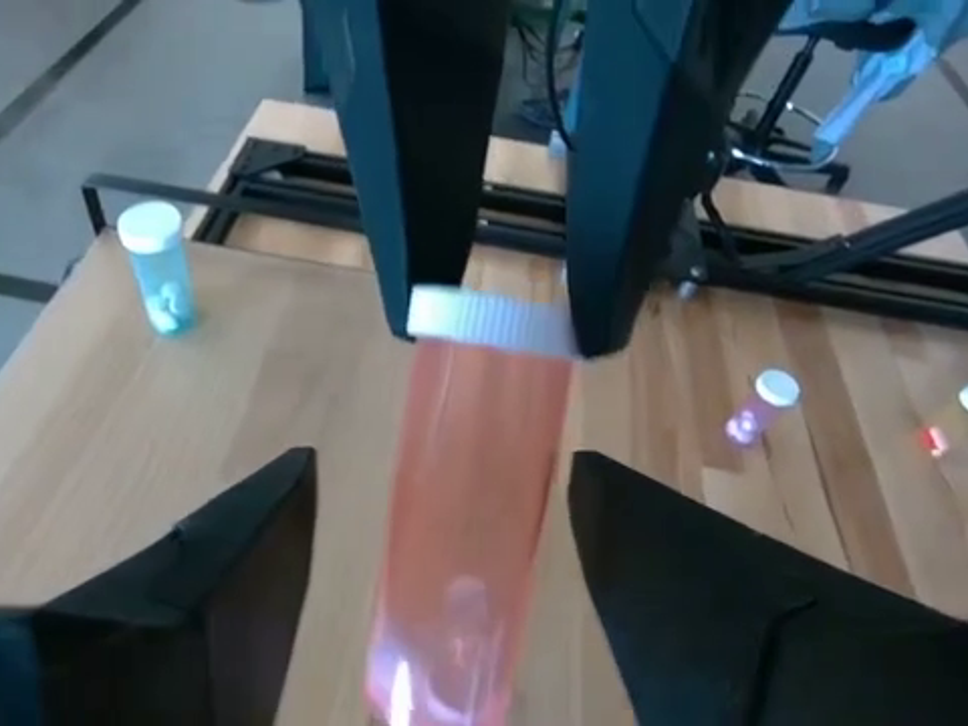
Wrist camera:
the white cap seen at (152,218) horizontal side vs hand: Left.
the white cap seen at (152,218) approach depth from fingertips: 19.2cm.
